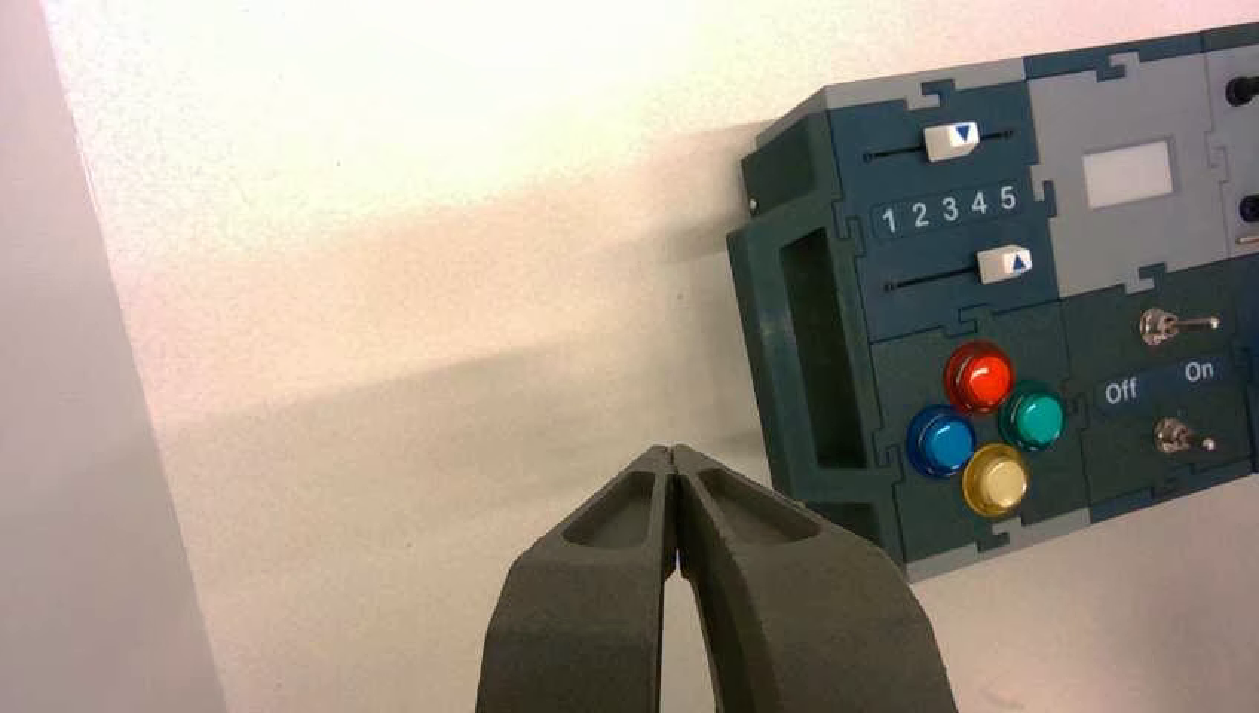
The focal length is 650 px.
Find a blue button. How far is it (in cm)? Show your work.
Location: (942, 434)
Edge pixels: (914, 417), (962, 465)
Apparent span = sqrt((962 - 914)**2 + (465 - 417)**2) = 68 px
Actual span ~ 2.9 cm
Depth = focal length * actual span / apparent span = 650 * 2.9 / 68 = 27.7 cm
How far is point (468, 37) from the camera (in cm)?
32.7
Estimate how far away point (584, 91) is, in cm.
33.9
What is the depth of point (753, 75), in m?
0.35
